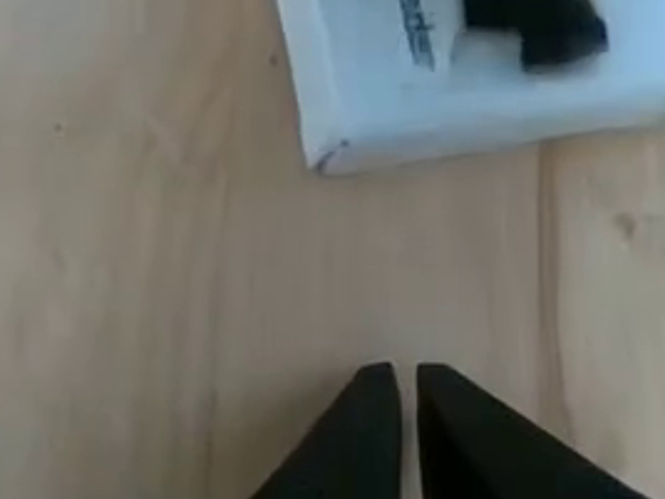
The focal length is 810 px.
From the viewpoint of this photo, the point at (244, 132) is 112 mm away.
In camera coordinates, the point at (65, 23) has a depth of 110 mm.
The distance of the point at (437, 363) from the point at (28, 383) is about 52 mm.
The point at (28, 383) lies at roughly 101 mm from the camera.
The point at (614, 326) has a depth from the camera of 119 mm.
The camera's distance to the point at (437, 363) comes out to 106 mm.
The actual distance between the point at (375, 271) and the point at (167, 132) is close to 35 mm.
